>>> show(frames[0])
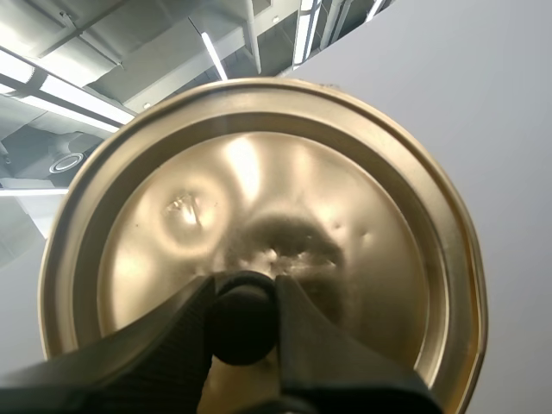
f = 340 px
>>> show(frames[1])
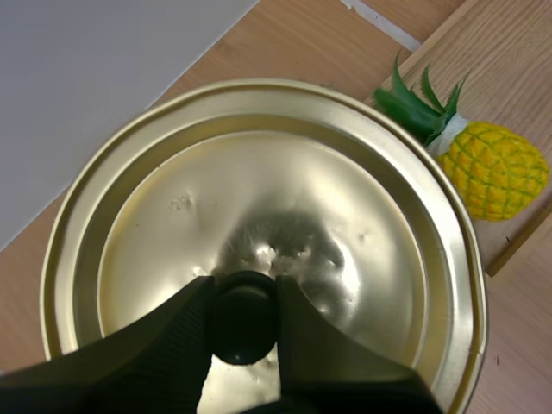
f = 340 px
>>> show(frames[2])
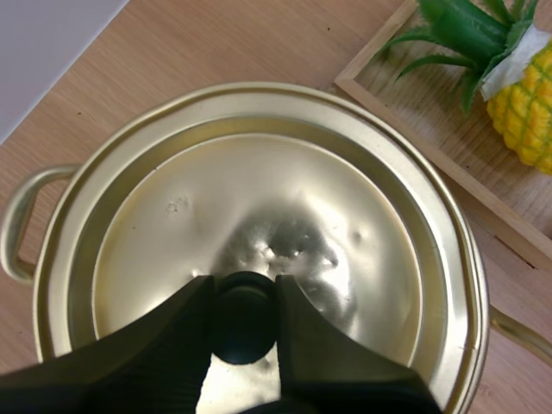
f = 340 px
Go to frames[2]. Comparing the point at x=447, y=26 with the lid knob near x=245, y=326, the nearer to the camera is the lid knob near x=245, y=326.
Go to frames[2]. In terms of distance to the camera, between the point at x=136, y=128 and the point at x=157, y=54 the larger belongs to the point at x=157, y=54.
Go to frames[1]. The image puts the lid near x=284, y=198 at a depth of 14 cm.
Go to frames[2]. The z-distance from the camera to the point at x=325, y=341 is 8 cm.
